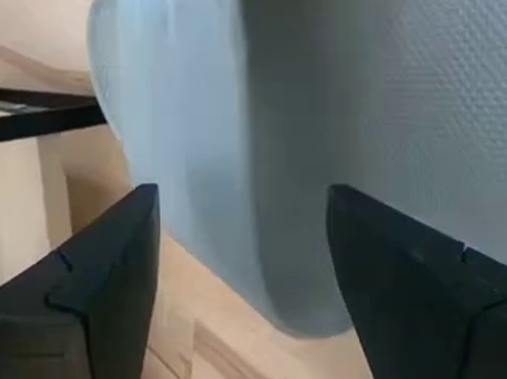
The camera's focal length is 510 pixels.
[INFO] the grey slide located at 416,34 sideways distance from gripper: Right by 3.2 cm.
[INFO] the grey slide located at 416,34 distance from lens: 10.4 cm.
